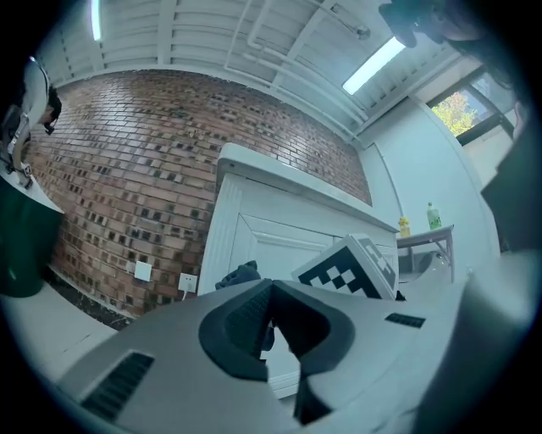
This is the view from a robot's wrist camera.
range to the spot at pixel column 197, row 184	70 cm
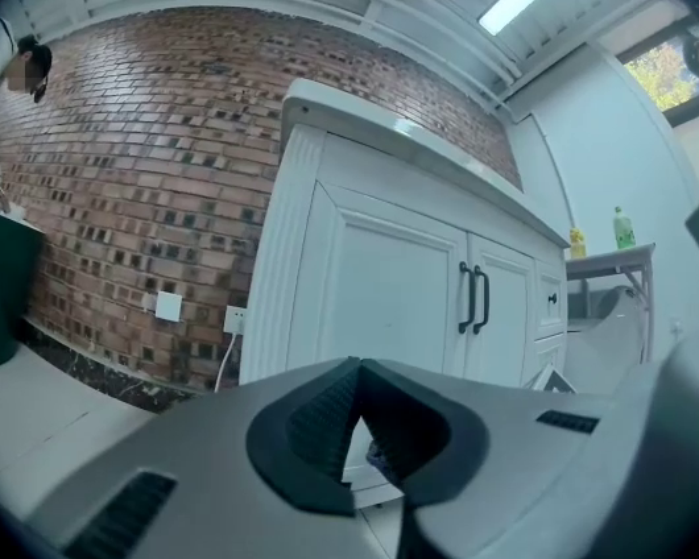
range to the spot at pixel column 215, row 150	60 cm
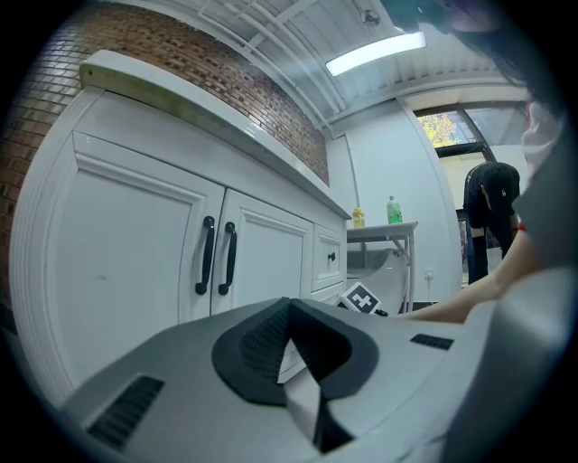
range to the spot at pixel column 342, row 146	184 cm
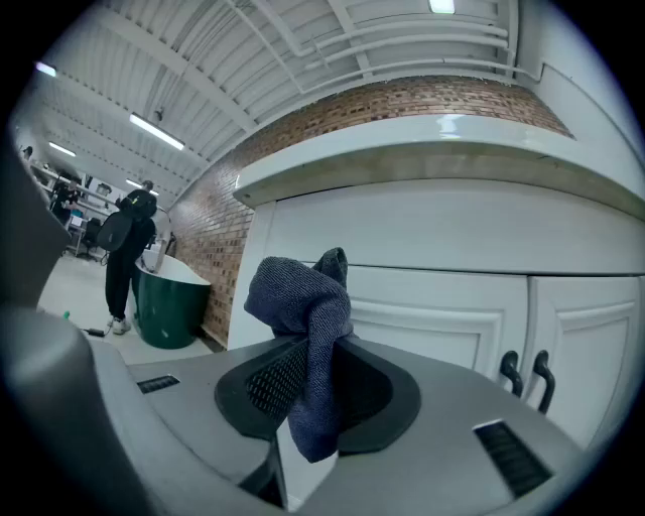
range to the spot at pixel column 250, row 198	22 cm
